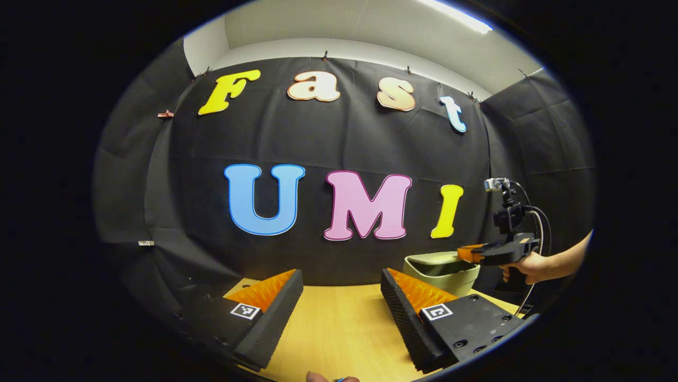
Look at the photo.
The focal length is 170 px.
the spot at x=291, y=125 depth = 60.1 cm.
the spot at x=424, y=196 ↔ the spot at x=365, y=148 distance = 34.9 cm.
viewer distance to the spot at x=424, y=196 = 68.3 cm.
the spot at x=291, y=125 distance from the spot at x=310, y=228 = 47.1 cm.
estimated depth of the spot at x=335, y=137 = 62.3 cm.
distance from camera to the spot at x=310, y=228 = 64.3 cm.
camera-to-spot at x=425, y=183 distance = 68.1 cm.
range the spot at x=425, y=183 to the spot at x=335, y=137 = 44.8 cm.
